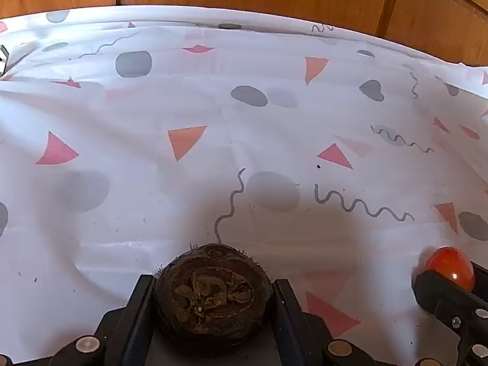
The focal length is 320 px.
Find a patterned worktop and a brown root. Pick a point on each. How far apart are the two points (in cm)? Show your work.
Patterned worktop: pixel (164, 178), depth ≈ 16.6 cm
Brown root: pixel (214, 302), depth ≈ 10.1 cm
Difference in the image plane ≈ 5.2 cm
Depth difference = 16.6 - 10.1 = 6.5 cm
Straight-line distance = √(difference in the image plane² + depth difference²) = √(5.2² + 6.5²) = 8.3 cm
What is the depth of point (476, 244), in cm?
15.7
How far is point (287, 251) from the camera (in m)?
0.142
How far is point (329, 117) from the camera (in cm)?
24.1
